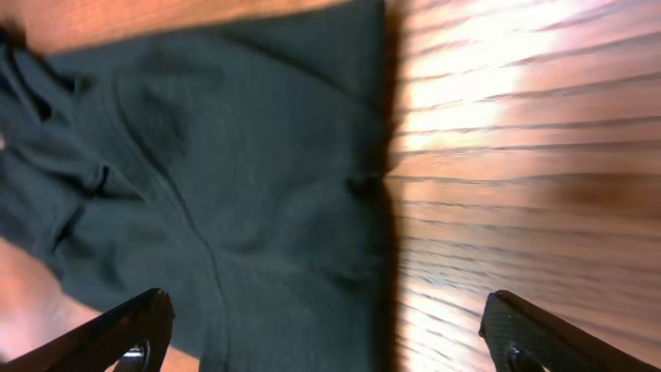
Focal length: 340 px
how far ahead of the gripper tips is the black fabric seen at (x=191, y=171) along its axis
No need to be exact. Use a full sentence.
The remaining forward travel before the fingers are even with the black fabric seen at (x=191, y=171) is 11 cm.
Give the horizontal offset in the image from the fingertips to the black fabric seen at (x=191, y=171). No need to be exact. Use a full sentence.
The lateral move that lines the hand up with the black fabric seen at (x=191, y=171) is 8 cm left.
